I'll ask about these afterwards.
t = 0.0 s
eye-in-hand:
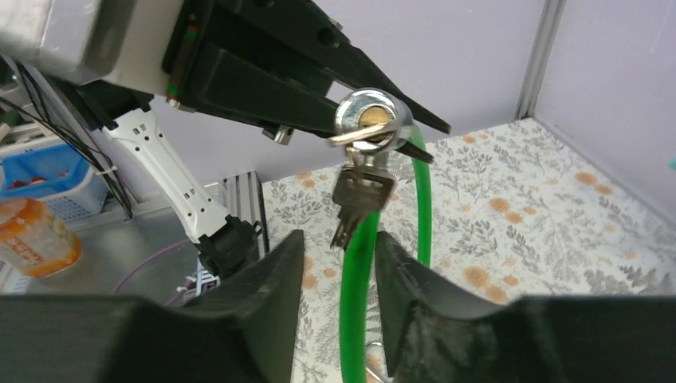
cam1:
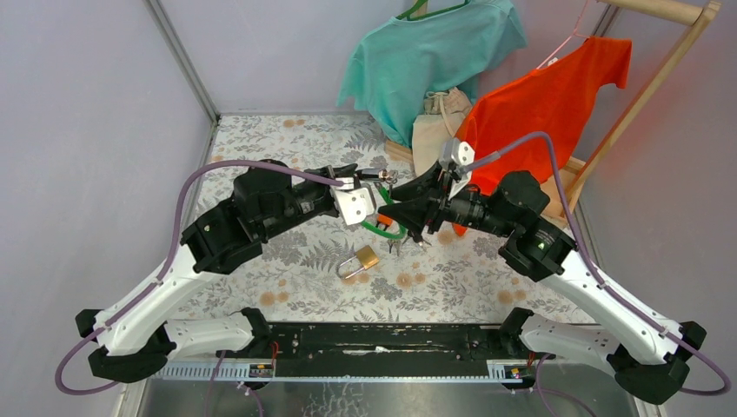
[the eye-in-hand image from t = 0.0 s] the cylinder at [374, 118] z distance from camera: 4.2 inches
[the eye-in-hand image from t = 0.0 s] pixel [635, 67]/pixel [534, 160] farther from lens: Pixel [534, 160]
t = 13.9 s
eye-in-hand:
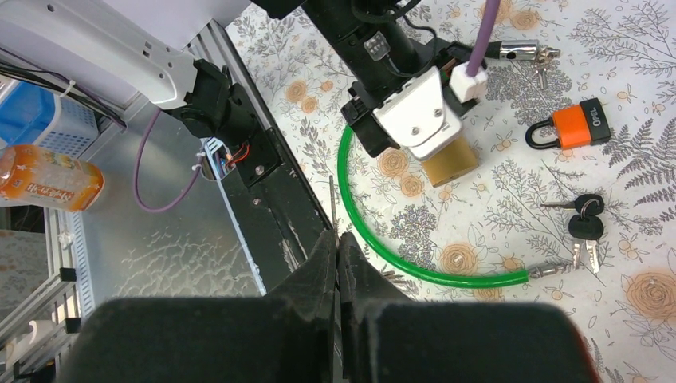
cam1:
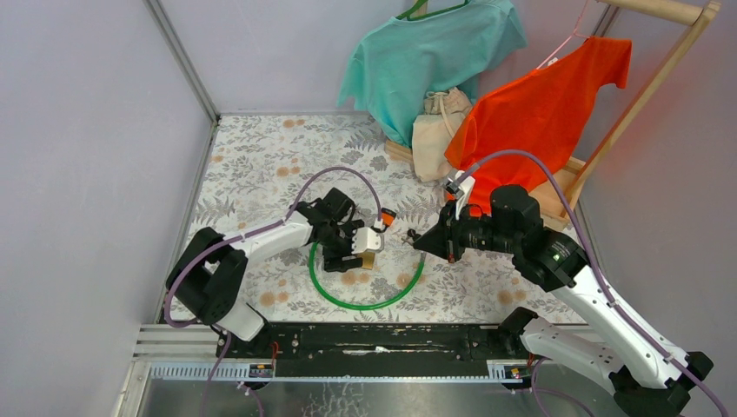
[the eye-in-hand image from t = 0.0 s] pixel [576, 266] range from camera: 22.3 inches
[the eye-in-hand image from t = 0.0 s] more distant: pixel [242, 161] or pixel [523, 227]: Pixel [242, 161]
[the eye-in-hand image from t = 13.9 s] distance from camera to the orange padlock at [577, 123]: 13.7 inches
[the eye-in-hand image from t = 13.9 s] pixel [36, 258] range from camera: 73.8 inches
